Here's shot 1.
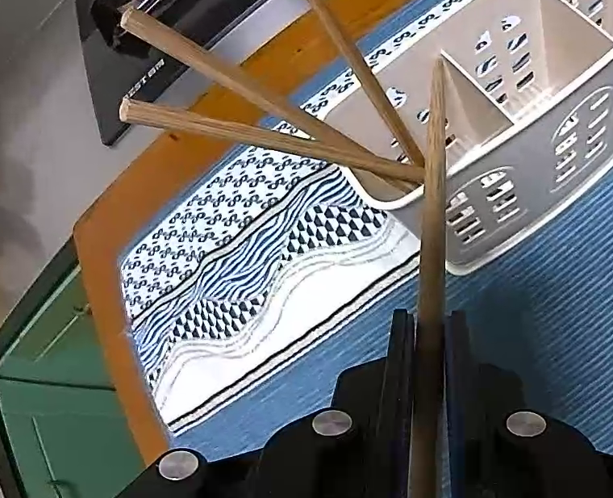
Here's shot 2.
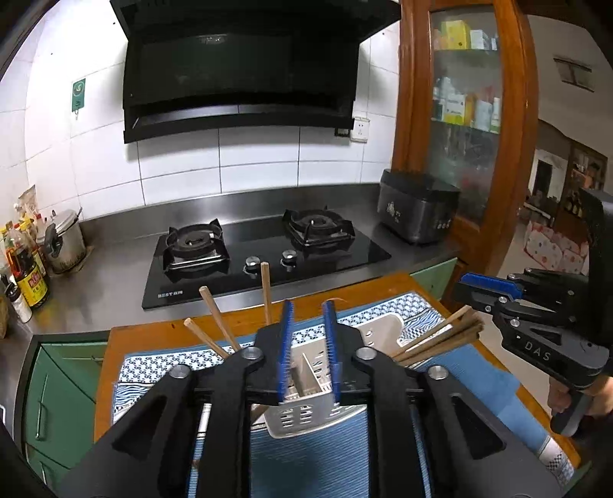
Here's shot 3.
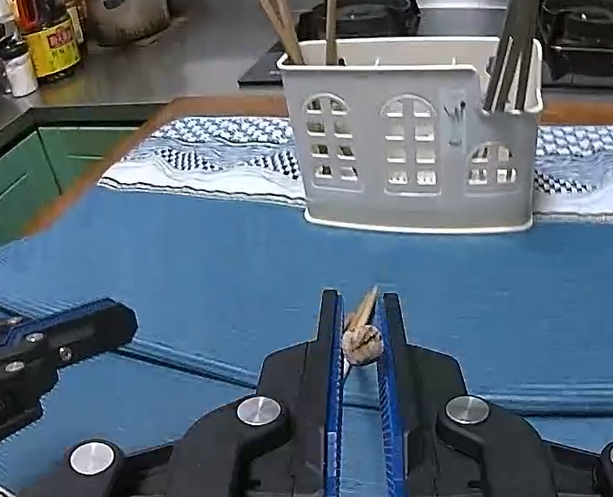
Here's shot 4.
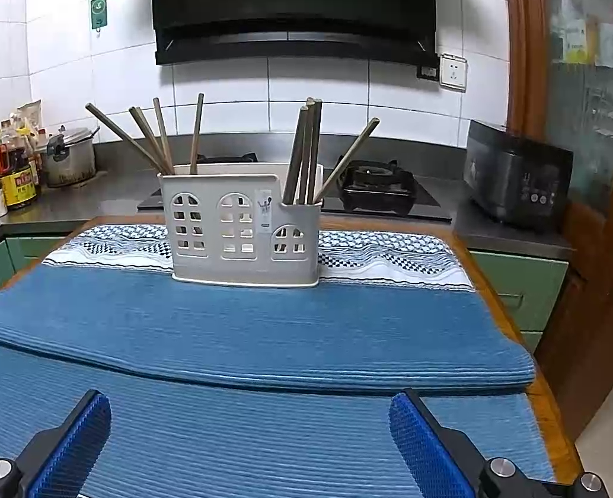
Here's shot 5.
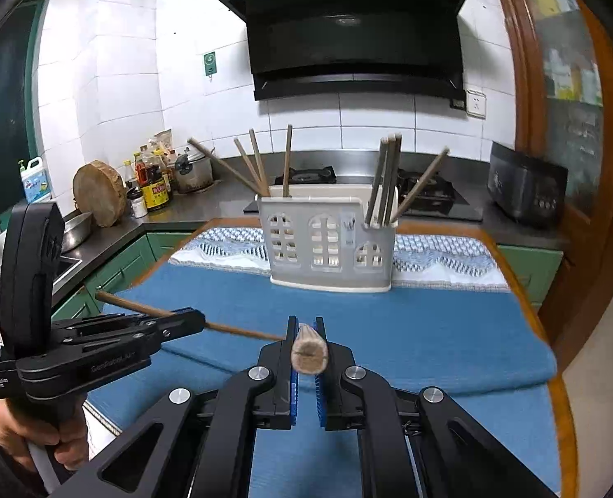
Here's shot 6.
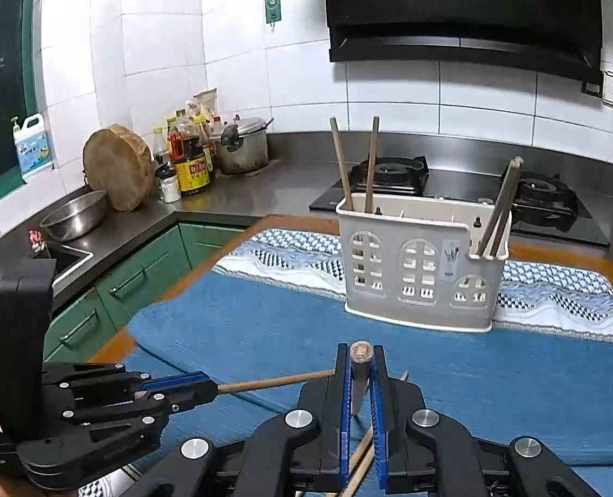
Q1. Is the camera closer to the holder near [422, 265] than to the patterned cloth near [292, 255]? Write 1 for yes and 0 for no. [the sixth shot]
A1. 1

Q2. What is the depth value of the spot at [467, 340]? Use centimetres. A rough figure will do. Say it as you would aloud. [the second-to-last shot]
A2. Twenty-six centimetres.

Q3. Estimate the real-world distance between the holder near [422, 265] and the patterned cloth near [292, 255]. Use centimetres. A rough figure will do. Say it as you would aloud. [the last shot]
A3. Twenty-eight centimetres.

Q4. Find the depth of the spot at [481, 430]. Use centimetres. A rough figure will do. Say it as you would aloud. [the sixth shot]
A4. Twenty-four centimetres.

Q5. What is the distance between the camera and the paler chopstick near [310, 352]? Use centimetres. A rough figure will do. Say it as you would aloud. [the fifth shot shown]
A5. Eight centimetres.

